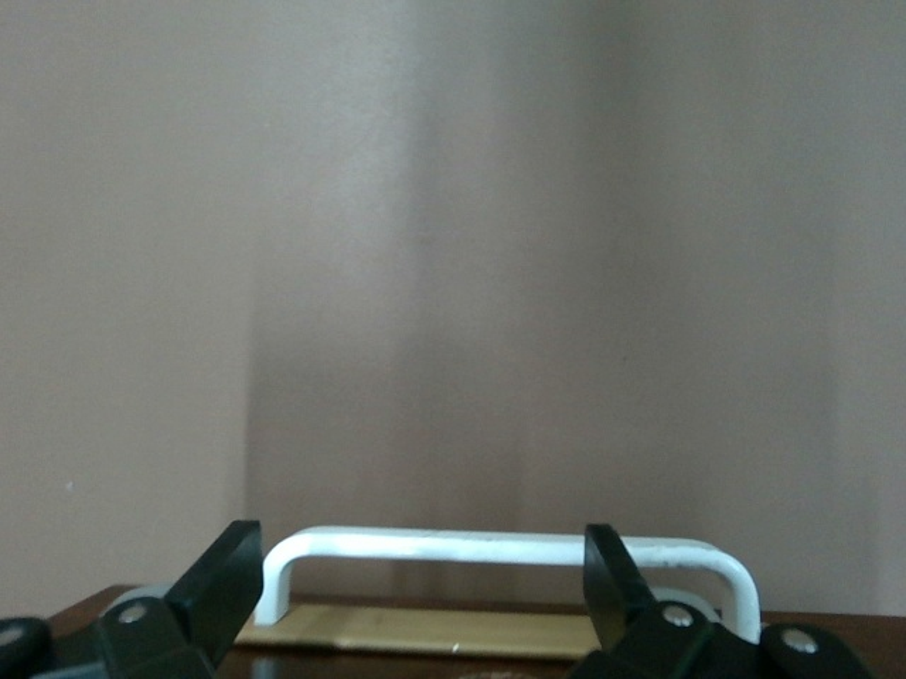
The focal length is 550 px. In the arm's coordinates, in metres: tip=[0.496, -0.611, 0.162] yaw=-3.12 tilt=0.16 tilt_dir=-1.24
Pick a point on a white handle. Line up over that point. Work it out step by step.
White handle: at (503, 556)
Going straight down, the gripper lands at: (455, 465)
Offset right in the image ≈ 0.026 m
Offset up in the image ≈ -0.016 m
Image right, in the arm's axes = (cos(yaw), sin(yaw)) = (cos(-3.12), sin(-3.12)) = (-1.000, -0.022)
Image up, in the arm's axes = (-sin(yaw), cos(yaw)) = (0.022, -1.000)
Move = offset right * image right + offset up * image up = 0.026 * (-1.000, -0.022) + (-0.016) * (0.022, -1.000) = (-0.026, 0.015) m
Target = tip + move = (0.496, -0.611) + (-0.026, 0.015) = (0.470, -0.596) m
Distance to move = sqrt((-0.026)^2 + 0.015^2) = 0.030 m
Lined up to begin with (within 0.02 m)? 0.030 >= 0.02, so no
